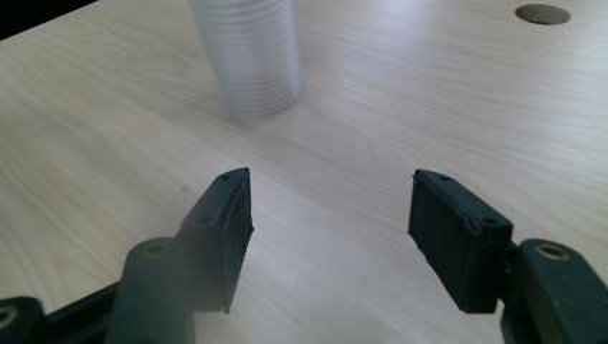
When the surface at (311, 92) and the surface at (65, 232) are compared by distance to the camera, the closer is the surface at (65, 232).
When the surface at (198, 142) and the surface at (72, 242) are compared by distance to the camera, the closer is the surface at (72, 242).
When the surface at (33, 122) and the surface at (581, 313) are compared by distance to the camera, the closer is the surface at (581, 313).
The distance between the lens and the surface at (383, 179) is twenty centimetres.
